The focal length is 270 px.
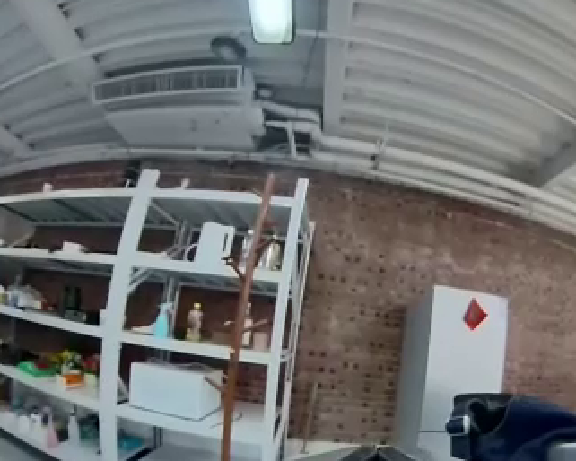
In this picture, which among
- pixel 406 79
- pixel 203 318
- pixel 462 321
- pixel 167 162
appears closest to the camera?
pixel 462 321

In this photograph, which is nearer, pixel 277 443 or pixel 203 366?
pixel 277 443

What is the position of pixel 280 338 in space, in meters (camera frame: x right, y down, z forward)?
(-0.053, 0.524, 1.296)

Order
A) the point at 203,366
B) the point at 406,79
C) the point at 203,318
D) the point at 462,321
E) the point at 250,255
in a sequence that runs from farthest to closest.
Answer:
the point at 203,318 > the point at 406,79 > the point at 203,366 > the point at 462,321 > the point at 250,255

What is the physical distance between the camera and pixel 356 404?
1.639 metres

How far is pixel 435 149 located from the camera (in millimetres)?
2216

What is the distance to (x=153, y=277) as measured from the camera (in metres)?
2.139

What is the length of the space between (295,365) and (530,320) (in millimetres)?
2085

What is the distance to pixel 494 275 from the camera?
185.2 centimetres

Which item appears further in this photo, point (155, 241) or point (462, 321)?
point (155, 241)

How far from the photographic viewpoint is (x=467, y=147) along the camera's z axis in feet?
6.733

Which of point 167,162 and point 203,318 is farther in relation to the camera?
point 167,162

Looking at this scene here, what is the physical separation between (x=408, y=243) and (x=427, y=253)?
18.7cm

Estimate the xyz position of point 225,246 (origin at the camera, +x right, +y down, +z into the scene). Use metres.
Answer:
(-0.356, 0.084, 1.610)

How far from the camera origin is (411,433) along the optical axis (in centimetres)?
112.8

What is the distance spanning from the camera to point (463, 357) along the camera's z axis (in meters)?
1.141

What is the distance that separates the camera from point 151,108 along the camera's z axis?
209.9 centimetres

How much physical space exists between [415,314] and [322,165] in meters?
1.427

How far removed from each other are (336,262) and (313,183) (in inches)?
27.84

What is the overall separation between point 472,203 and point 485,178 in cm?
44.7

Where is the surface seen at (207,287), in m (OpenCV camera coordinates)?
(-0.622, 0.410, 2.093)

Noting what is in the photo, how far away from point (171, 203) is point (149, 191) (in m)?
0.168

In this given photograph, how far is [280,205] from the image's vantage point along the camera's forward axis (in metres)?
1.547
